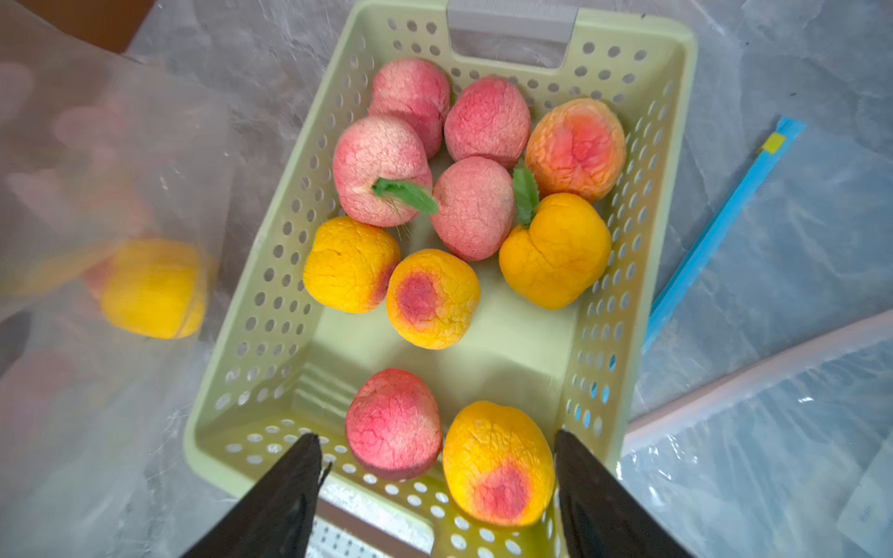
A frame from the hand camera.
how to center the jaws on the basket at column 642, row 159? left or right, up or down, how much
12.2cm to the right; 6.1cm up

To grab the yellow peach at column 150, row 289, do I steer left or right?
left

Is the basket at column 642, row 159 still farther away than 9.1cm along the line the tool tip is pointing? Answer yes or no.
yes

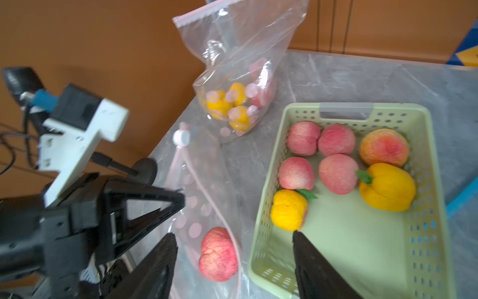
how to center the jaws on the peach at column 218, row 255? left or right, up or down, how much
2.1cm to the left; 12.1cm down

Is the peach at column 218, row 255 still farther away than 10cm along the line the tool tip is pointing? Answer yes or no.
no

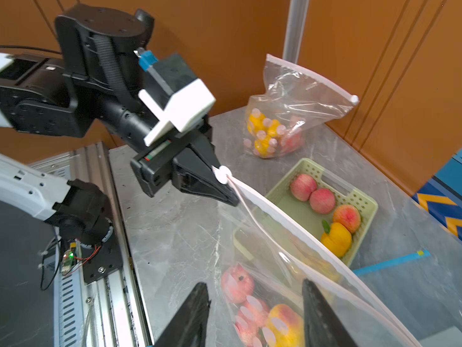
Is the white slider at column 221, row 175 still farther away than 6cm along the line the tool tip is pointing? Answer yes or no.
yes

